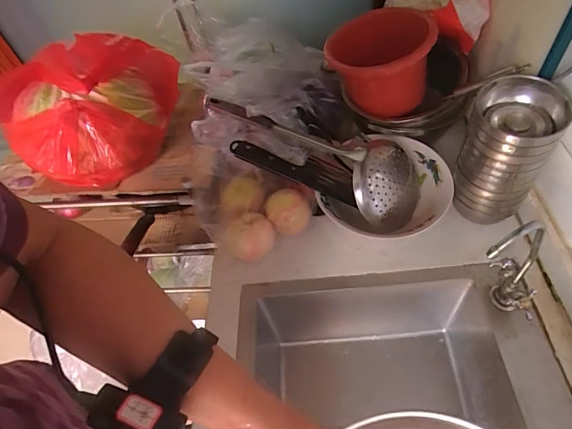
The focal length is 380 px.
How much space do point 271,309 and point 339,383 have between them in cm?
22.0

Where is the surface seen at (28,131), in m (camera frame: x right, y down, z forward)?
(-0.378, -0.125, 0.604)

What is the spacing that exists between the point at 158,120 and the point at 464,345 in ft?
2.23

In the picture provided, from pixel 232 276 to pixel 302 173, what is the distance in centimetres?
20.5

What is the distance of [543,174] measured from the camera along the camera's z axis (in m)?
0.55

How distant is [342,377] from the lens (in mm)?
743

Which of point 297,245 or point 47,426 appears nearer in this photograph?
point 47,426

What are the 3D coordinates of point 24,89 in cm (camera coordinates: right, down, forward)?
(-42.1, -20.5, 66.0)

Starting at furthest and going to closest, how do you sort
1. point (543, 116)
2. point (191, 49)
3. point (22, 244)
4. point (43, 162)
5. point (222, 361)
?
point (191, 49)
point (43, 162)
point (543, 116)
point (222, 361)
point (22, 244)

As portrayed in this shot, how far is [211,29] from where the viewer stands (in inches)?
29.62

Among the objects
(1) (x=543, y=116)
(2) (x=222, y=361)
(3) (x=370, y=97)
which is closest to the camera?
(2) (x=222, y=361)

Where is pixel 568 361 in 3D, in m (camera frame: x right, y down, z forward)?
(0.389, 0.202, 0.499)

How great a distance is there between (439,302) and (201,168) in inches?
18.87

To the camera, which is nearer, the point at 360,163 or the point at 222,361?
the point at 222,361

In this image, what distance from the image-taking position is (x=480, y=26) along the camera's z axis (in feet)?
2.20

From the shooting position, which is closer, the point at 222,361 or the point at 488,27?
the point at 222,361

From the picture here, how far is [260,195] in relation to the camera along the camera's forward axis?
0.67m

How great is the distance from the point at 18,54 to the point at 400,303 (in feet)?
3.23

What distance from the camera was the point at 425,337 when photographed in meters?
0.72

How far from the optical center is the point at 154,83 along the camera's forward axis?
2.420ft

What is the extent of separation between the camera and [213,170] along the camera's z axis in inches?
27.63

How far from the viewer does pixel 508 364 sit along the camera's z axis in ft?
1.68

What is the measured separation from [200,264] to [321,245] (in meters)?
0.52
